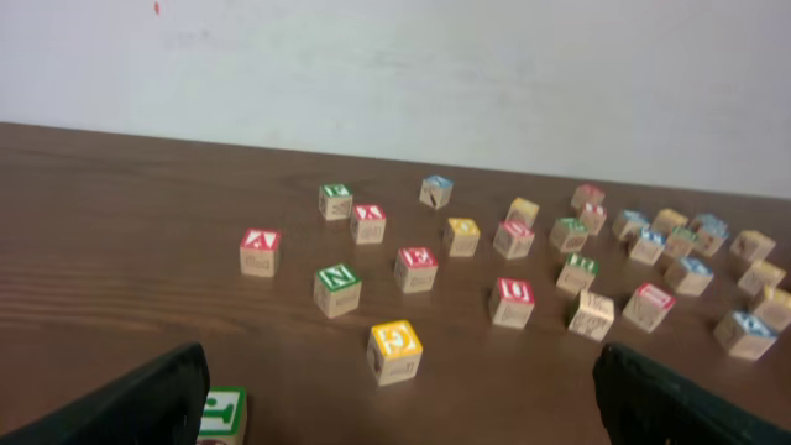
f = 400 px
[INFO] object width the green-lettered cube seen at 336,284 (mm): 43
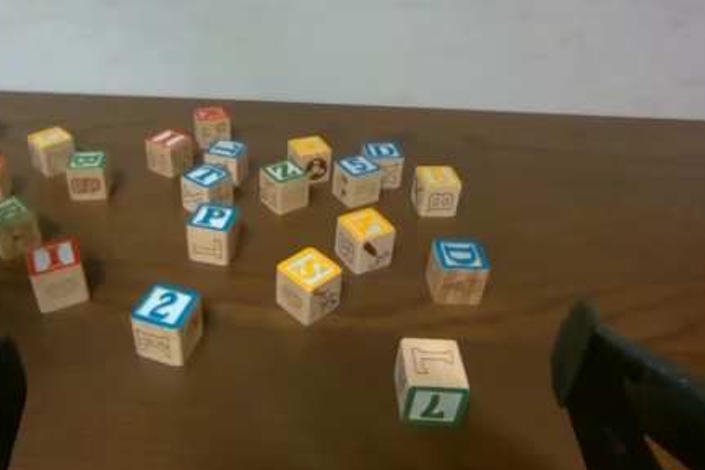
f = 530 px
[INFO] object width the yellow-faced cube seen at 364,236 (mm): 39
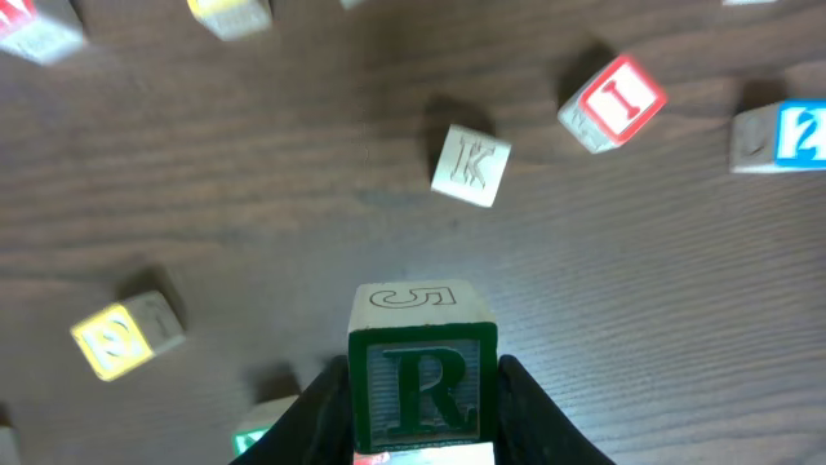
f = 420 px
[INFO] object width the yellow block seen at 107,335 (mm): 30
